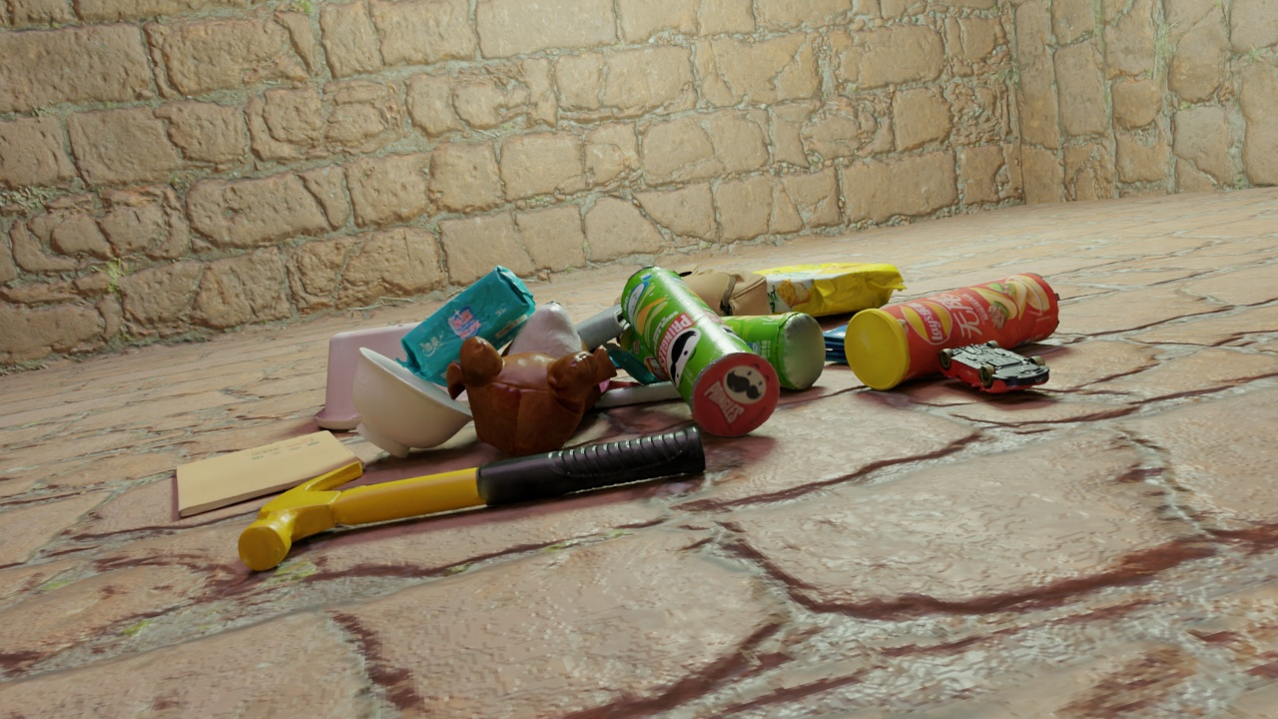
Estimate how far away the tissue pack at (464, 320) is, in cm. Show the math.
Edge pixels: (410, 370), (526, 286)
True size across the line of sight ≈ 13.2 cm
Size in the image = √((526 − 410)² + (370 − 286)²) = 143 px
Focal length ≈ 920 px
Distance = focal length × true size / size in the image = 920 × 13.2 / 143 = 84.9 cm
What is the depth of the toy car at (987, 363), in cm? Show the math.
Edge pixels: (942, 349), (1041, 384)
True size across the line of sight ≈ 8.4 cm
Size in the image = √((1041 − 942)² + (384 − 349)²) = 105 px
Distance = focal length × true size / size in the image = 920 × 8.4 / 105 = 73.6 cm
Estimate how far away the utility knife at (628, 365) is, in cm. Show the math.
Edge pixels: (606, 343), (660, 380)
True size across the line of sight ≈ 6.2 cm
Size in the image = √((660 − 606)² + (380 − 343)²) = 65 px
Distance = focal length × true size / size in the image = 920 × 6.2 / 65 = 87.8 cm
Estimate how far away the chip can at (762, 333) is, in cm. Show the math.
Edge pixels: (618, 355), (825, 355)
True size across the line of sight ≈ 20.4 cm
Size in the image = 825 − 618 = 207 px
Distance = focal length × true size / size in the image = 920 × 20.4 / 207 = 90.7 cm
